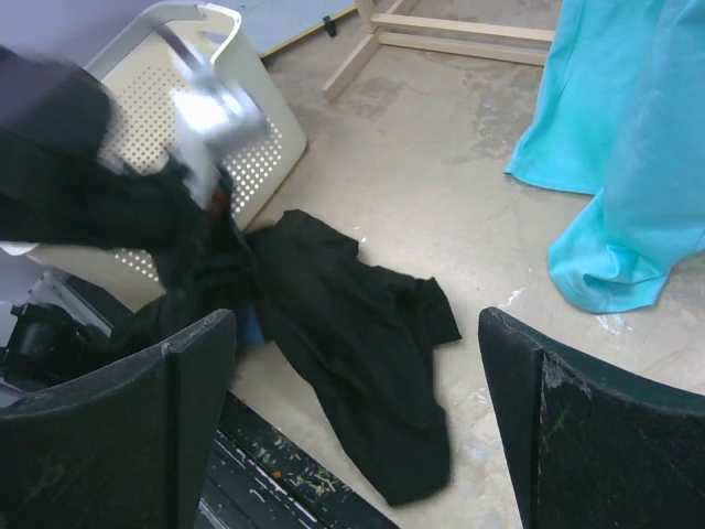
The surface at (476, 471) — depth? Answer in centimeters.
It's 36.3 cm away.
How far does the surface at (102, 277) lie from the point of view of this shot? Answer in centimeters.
That's 50.1 cm.
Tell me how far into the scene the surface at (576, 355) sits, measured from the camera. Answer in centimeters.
Maybe 9.9 cm.
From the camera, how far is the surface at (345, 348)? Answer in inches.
About 15.6 in from the camera.
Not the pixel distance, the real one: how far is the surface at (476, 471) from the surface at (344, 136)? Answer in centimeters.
approx 46.5 cm
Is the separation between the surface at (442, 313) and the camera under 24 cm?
Nope.
